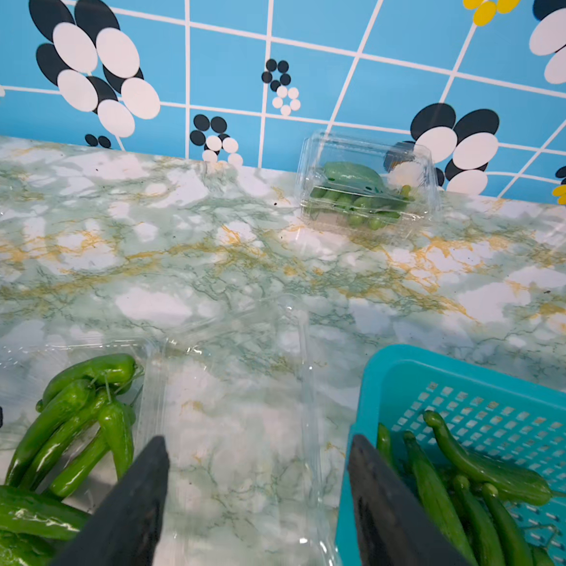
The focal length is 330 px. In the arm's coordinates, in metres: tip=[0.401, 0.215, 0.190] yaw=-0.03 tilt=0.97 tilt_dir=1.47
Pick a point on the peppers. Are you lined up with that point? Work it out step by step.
Peppers: at (66, 427)
Going straight down, the gripper lands at: (226, 459)
Offset right in the image: about -0.121 m
Offset up in the image: about 0.017 m
Image right, in the arm's axes = (cos(yaw), sin(yaw)) = (cos(-0.03), sin(-0.03)) = (1.000, -0.030)
Image up, in the arm's axes = (-sin(yaw), cos(yaw)) = (0.030, 1.000)
Move = offset right * image right + offset up * image up = -0.121 * (1.000, -0.030) + 0.017 * (0.030, 1.000) = (-0.120, 0.021) m
New position = tip + move = (0.401, 0.215) + (-0.120, 0.021) = (0.281, 0.236) m
Length of the move = sqrt((-0.120)^2 + 0.021^2) = 0.122 m
Lined up (within 0.02 m)? 0.122 >= 0.02, so no
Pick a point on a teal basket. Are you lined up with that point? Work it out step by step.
Teal basket: at (542, 408)
Going straight down, the gripper lands at: (226, 459)
Offset right in the image: about 0.185 m
Offset up in the image: about 0.026 m
Image right, in the arm's axes = (cos(yaw), sin(yaw)) = (cos(-0.03), sin(-0.03)) = (1.000, -0.030)
Image up, in the arm's axes = (-sin(yaw), cos(yaw)) = (0.030, 1.000)
Move = offset right * image right + offset up * image up = 0.185 * (1.000, -0.030) + 0.026 * (0.030, 1.000) = (0.186, 0.020) m
New position = tip + move = (0.401, 0.215) + (0.186, 0.020) = (0.587, 0.235) m
Length of the move = sqrt(0.186^2 + 0.020^2) = 0.187 m
Lined up (within 0.02 m)? 0.187 >= 0.02, so no
